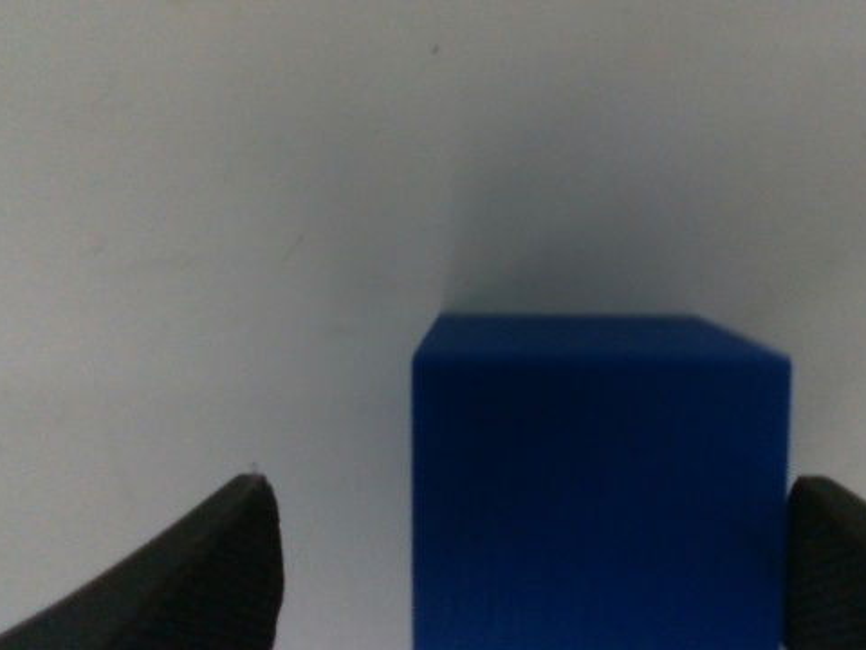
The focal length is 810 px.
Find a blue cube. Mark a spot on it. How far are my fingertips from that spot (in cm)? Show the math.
Where the fingertips would meet: at (521, 549), depth ≈ 11.9 cm
Blue cube: at (601, 421), depth ≈ 10.8 cm
Ahead = object depth - fingertip depth = 10.8 - 11.9 = -1.1 cm
Right of the fingertips ≈ 1.0 cm
Down from the fingertips ≈ -2.0 cm
Total distance = √(ahead² + right² + down²) = √((-1.1)² + 1.0² + (-2.0)²) = 2.5 cm
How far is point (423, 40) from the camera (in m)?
0.155
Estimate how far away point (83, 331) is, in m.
0.159
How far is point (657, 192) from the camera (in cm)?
15.6
